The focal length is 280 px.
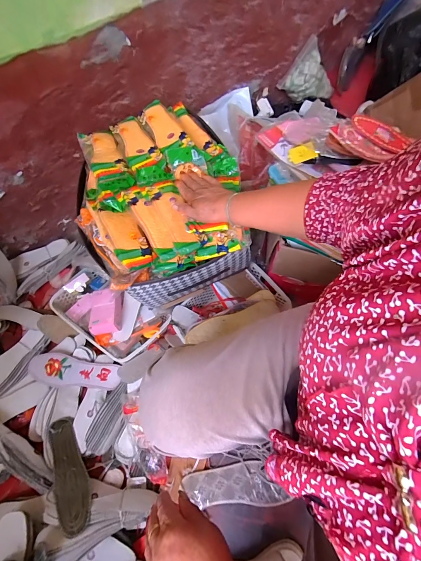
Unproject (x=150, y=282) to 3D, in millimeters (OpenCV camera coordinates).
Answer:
(-122, 3, 555)

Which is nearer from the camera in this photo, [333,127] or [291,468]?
[291,468]

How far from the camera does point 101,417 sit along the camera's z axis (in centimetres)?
65.3

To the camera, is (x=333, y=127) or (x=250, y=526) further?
(x=250, y=526)

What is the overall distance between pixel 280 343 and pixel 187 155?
0.449m

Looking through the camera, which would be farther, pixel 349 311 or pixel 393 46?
pixel 393 46

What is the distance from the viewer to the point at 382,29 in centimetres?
122.3

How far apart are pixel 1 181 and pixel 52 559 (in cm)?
84.5

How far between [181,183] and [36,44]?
440mm

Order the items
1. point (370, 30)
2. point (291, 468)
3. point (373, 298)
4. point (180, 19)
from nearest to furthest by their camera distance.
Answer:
point (373, 298) < point (291, 468) < point (180, 19) < point (370, 30)

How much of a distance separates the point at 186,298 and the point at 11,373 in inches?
19.69

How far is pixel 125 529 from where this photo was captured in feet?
1.970

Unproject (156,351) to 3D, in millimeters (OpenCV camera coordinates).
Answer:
(-144, 188, 735)

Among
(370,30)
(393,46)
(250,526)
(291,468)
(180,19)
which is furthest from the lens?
(370,30)

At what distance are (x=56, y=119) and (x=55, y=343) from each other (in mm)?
605

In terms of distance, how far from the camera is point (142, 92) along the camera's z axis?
2.656 feet

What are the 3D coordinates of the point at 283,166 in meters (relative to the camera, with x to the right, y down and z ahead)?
(0.173, -0.272, 0.656)

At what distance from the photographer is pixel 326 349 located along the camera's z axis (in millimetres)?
233

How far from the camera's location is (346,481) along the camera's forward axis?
0.195 meters

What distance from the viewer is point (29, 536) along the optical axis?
54.6cm

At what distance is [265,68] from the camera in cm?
107.0

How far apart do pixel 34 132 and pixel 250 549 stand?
110.0cm

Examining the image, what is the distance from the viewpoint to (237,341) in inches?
13.51
